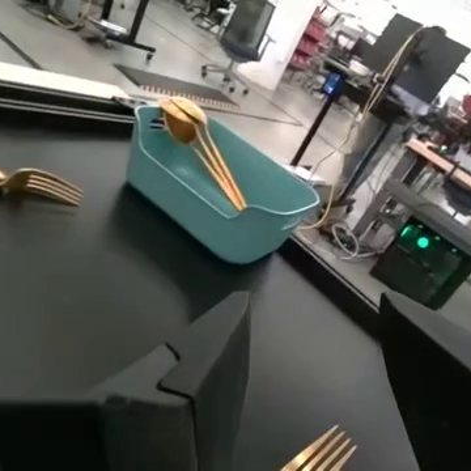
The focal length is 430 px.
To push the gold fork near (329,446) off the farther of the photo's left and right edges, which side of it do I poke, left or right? right
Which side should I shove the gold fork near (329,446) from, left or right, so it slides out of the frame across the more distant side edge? right
